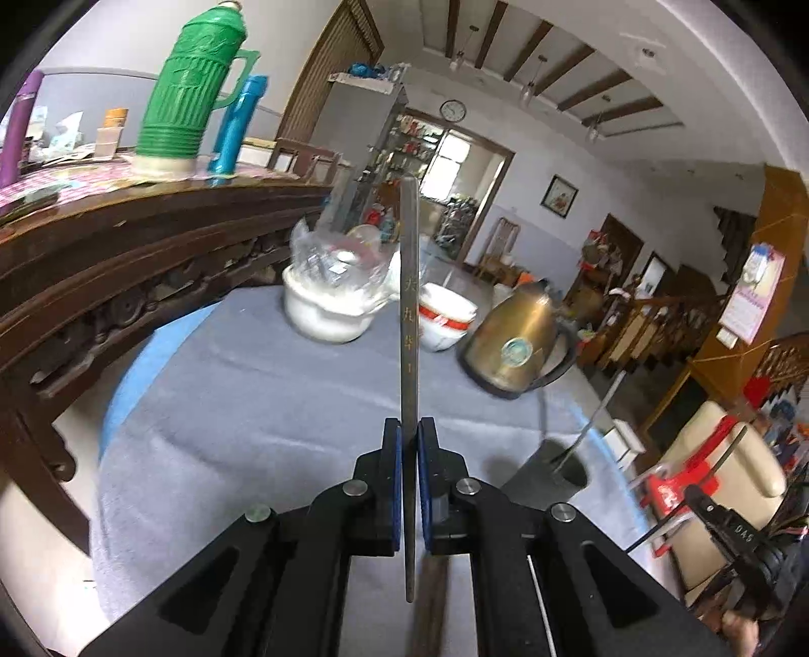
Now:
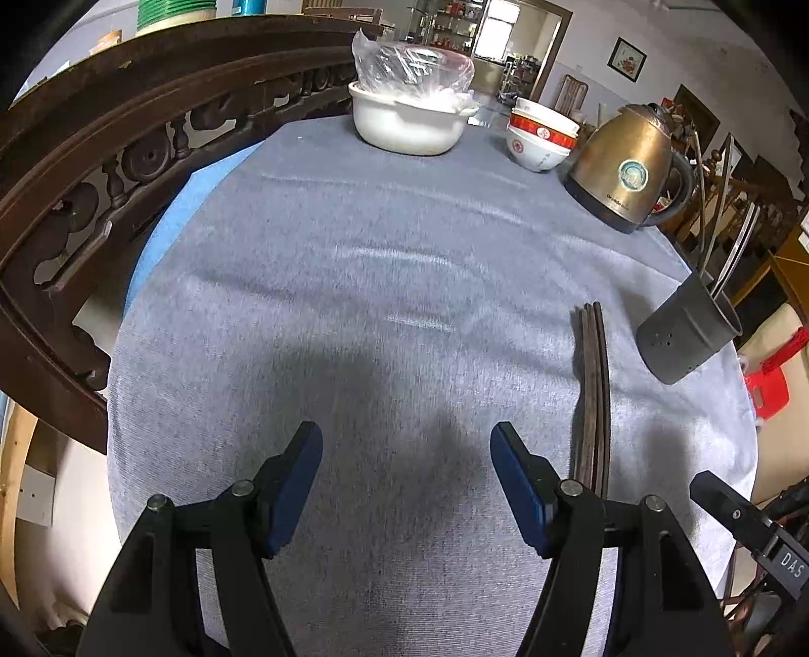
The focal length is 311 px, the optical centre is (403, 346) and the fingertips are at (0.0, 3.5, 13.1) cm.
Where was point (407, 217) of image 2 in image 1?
[313, 410]
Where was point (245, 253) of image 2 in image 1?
[196, 423]
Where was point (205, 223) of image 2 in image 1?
[167, 386]
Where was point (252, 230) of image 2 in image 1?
[201, 402]
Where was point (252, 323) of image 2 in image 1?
[201, 481]
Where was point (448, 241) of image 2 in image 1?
[343, 433]
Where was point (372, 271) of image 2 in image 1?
[283, 456]
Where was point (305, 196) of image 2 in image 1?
[240, 378]
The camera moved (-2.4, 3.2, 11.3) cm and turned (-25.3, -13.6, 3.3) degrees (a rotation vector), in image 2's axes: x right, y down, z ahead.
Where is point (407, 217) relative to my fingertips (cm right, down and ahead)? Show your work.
In image 1: (313, 410)
Lens distortion: too large to triangulate
Estimated depth ≈ 27.3 cm
Right of the camera ≈ 0.4 cm
Down from the camera ≈ -12.1 cm
From the fingertips = (right, down, depth) − fingertips = (0.4, -12.1, 27.3) − (0.0, 3.5, 13.1) = (0.4, -15.6, 14.2) cm
Would closing now pinch that exact spot? no
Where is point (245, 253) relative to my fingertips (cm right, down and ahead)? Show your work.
In image 1: (196, 423)
Lens distortion: too large to triangulate
Estimated depth ≈ 21.3 cm
Right of the camera ≈ -12.4 cm
Down from the camera ≈ -7.3 cm
From the fingertips = (right, down, depth) − fingertips = (-12.4, -7.3, 21.3) − (0.0, 3.5, 13.1) = (-12.4, -10.8, 8.2) cm
Would closing now pinch that exact spot? no
